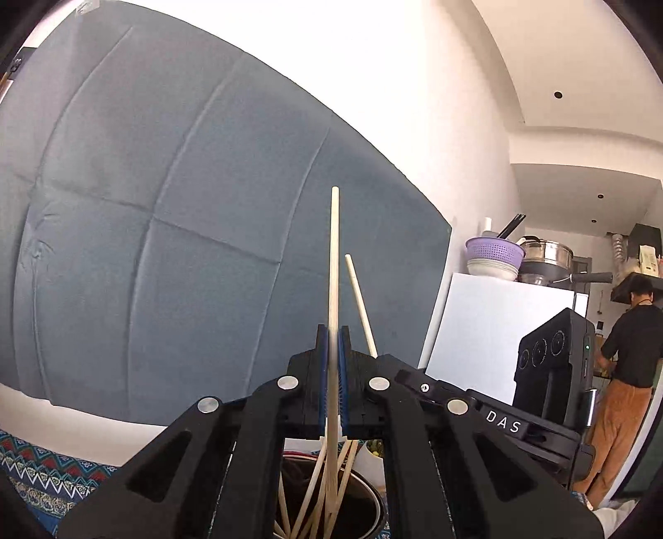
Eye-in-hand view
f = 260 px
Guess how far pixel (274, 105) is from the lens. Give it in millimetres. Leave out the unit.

341

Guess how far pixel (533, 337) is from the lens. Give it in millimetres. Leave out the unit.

155

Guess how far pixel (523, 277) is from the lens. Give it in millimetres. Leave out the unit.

710

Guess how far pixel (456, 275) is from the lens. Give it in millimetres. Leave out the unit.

830

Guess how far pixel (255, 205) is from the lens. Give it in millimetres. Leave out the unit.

353

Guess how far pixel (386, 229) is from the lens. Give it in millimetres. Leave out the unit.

557

